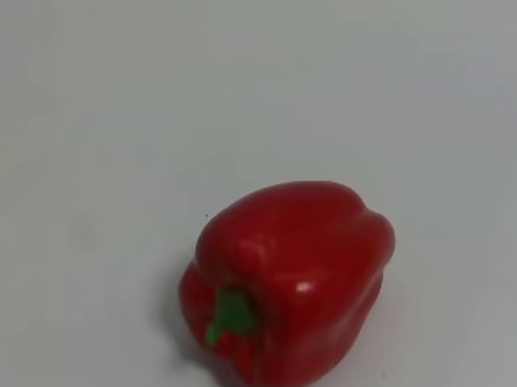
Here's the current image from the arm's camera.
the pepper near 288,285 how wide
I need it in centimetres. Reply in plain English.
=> Just about 9.0 centimeters.
